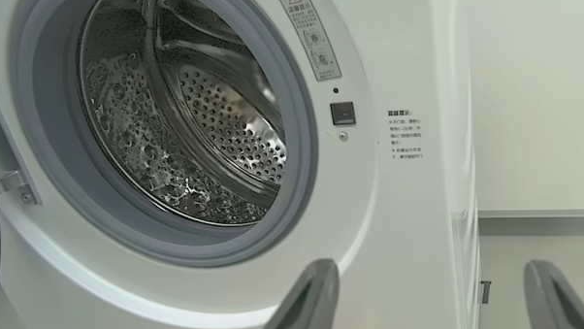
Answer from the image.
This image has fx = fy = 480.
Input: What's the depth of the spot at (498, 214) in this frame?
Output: Approximately 99.2 centimeters.
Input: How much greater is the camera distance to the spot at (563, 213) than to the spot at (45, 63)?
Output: The spot at (563, 213) is farther by 37.2 centimeters.
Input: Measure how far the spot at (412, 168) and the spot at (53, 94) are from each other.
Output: The distance is about 37.9 centimeters.
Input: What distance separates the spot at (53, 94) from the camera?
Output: Maybe 57.7 centimeters.
